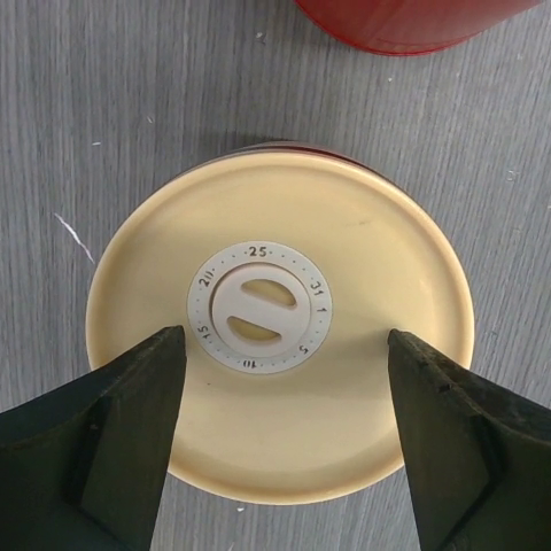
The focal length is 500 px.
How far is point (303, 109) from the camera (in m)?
0.196
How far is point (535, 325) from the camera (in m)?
0.223
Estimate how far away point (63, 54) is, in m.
0.192
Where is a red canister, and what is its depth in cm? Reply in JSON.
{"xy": [393, 28], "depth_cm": 14.4}
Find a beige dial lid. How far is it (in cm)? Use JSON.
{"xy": [285, 441], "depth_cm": 16.1}
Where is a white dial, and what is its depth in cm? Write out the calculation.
Pixel: (262, 312)
Edge pixels: (188, 307), (332, 307)
Apparent size = 332 - 188 = 144 px
Physical size ≈ 4.2 cm
Distance from the camera = focal length * physical size / apparent size = 500 * 4.2 / 144 = 14.6 cm
